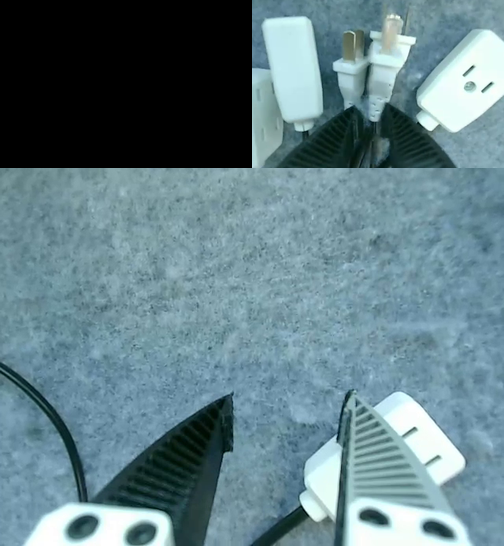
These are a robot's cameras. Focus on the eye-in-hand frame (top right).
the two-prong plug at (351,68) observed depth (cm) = 10.6
